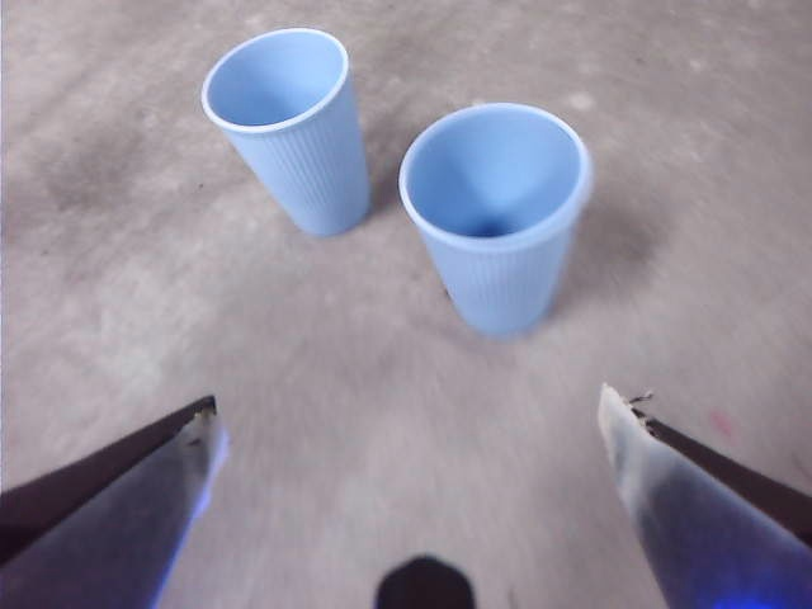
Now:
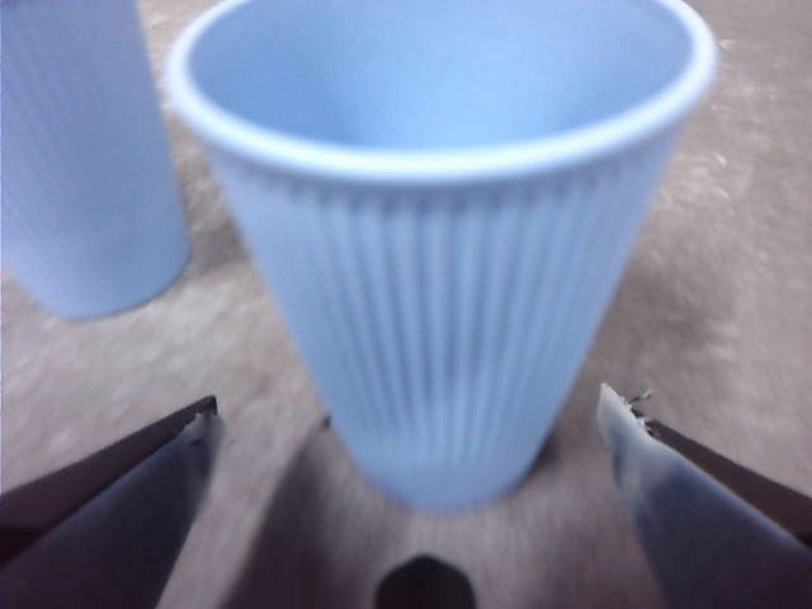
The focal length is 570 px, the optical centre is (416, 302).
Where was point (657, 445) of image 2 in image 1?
on the gripper
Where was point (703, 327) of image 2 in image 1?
[647, 249]
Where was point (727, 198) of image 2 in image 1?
[696, 159]
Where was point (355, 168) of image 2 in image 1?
[462, 240]
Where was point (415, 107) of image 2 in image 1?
[489, 159]
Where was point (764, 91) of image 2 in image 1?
[762, 58]
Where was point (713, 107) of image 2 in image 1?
[717, 76]
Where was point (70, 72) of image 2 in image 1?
[332, 137]
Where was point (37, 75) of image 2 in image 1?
[321, 143]
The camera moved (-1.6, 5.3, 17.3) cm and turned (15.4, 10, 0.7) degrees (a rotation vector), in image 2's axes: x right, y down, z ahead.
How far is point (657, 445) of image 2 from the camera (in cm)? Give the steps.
Same point in image 1: it moves with the camera, so can't triangulate
Depth by eye ≈ 11.0 cm
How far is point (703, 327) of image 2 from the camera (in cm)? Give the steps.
Same point in image 1: (647, 249)
Lens distortion: small
Corrected for the turn = (647, 249) rotated by (-15.4, -10, -0.7) degrees = (539, 400)
Shift in x = 539 - 703 = -164 px
Pixels from centre = 539 - 416 = 123 px
Depth = (focal length · move right - pixels from centre · move ahead) / shift = (570 · (-1.6) - 123 · 17.3) / (-164) = (-912 - 2127.9) / (-164) = -3039.9 / (-164) = 18.5 cm
